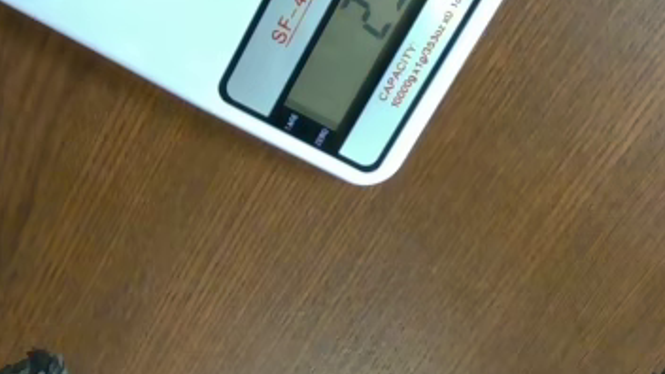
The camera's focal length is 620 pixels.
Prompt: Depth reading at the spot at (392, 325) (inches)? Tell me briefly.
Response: About 9.1 inches.

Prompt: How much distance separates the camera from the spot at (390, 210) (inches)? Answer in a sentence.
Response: The camera is 8.6 inches from the spot at (390, 210).

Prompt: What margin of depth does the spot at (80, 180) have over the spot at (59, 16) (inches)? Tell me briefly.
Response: About 1.6 inches further away.

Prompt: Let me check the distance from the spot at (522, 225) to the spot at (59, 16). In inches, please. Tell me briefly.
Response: Roughly 6.4 inches in a straight line.

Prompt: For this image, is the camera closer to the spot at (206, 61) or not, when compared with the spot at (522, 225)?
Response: yes

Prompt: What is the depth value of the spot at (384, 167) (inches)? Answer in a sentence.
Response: It's about 7.7 inches away.

